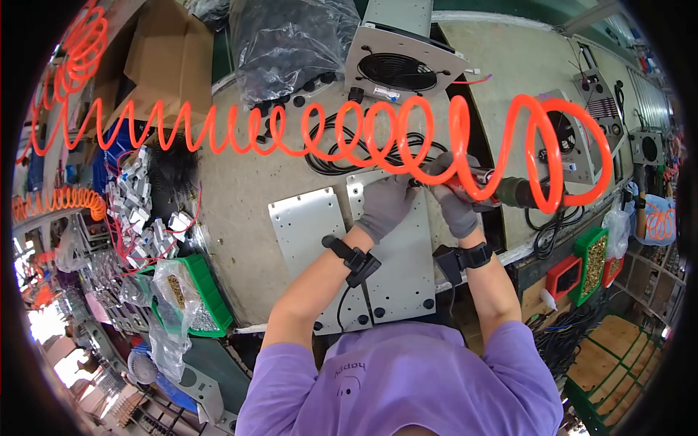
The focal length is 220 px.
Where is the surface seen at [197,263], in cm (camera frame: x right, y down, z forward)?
(-40.2, 12.6, 45.9)

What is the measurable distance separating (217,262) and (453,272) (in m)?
0.56

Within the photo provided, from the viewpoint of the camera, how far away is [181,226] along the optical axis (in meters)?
0.46

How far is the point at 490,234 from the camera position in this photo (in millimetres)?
747

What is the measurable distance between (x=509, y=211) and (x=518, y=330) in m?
0.32

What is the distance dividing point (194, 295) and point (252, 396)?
0.41 meters

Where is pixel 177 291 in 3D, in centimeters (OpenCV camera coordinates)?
(-50.0, 21.9, 45.7)

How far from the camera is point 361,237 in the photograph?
0.37 meters

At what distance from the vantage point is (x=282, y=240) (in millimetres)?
459

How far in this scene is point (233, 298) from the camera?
52.3 cm

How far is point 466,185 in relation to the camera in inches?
5.33

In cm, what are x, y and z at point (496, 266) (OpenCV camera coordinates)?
(22.7, 8.3, 29.6)

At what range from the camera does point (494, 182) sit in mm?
156

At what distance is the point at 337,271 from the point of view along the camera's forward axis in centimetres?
34.2

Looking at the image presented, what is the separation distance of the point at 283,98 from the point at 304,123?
0.22 m

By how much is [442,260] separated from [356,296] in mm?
231

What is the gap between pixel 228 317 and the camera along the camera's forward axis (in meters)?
0.52

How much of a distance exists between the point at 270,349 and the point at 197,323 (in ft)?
1.48
